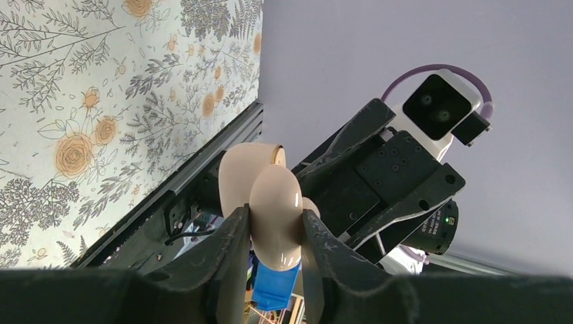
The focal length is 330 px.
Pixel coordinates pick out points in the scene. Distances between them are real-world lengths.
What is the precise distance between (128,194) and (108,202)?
0.105 feet

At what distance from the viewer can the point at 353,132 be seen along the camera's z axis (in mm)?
235

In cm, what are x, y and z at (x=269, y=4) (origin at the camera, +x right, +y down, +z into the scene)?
(-3.6, -32.1, 68.0)

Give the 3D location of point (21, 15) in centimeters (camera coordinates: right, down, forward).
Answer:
(-18.6, -10.3, 22.8)

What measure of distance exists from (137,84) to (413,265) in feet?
1.50

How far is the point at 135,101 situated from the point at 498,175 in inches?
29.23

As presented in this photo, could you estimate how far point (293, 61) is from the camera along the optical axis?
0.73 metres

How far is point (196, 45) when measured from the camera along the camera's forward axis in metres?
0.46

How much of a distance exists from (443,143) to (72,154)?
0.32 m

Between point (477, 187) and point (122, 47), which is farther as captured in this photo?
point (477, 187)

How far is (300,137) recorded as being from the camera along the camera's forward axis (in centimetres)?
83.0

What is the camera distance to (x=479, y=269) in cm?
84.2

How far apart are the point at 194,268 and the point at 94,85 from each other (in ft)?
0.95

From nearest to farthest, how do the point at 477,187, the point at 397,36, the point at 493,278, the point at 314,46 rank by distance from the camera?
the point at 493,278, the point at 397,36, the point at 314,46, the point at 477,187

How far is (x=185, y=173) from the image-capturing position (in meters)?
0.51

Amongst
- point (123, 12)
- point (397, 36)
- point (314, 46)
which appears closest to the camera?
point (123, 12)

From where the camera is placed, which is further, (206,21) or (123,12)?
(206,21)

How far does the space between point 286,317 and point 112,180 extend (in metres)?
4.26

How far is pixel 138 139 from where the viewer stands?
15.06 inches

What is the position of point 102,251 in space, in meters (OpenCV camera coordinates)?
(-0.209, 0.101, 0.366)

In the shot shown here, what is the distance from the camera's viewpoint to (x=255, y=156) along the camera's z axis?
154mm

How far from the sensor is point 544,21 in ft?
1.92

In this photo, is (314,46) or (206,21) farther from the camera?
(314,46)
